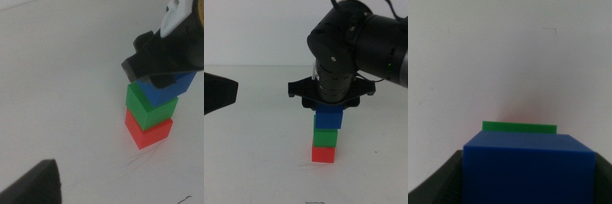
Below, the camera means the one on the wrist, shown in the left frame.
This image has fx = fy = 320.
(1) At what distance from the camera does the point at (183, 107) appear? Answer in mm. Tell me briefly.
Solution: The distance from the camera to the point at (183, 107) is 538 millimetres.
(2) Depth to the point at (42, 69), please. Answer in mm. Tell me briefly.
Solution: Relative to the camera, the point at (42, 69) sits at a depth of 594 millimetres.
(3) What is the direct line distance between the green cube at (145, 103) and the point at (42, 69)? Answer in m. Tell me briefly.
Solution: distance from the green cube at (145, 103) to the point at (42, 69) is roughly 0.241 metres
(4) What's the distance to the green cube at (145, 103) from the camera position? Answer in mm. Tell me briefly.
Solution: The distance from the camera to the green cube at (145, 103) is 425 millimetres.
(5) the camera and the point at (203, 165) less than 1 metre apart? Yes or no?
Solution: Yes
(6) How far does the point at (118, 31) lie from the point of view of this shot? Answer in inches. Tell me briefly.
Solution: From the lens, the point at (118, 31) is about 25.3 inches away.
